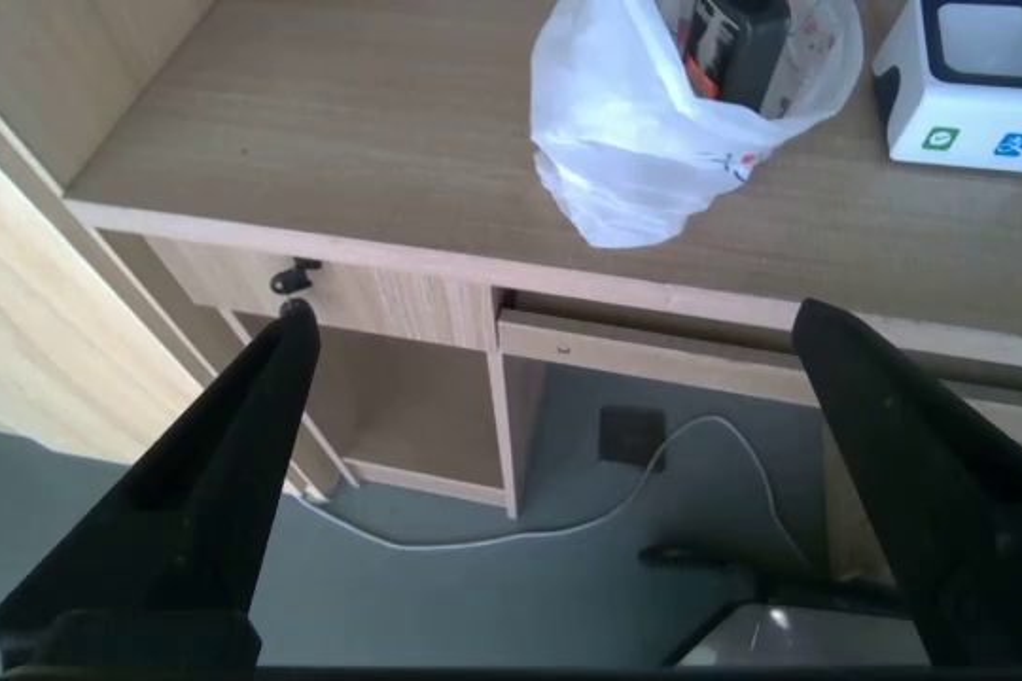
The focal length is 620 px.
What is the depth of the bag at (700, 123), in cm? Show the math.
True span ≈ 16.6 cm
Endpoints: (532, 123), (814, 123)
Span in the image = 814 − 532 = 282 px
Distance from the camera = focal length × true span / span in the image = 620 × 16.6 / 282 = 36.5 cm
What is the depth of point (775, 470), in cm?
103.9
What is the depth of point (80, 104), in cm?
45.5
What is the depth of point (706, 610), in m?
0.938
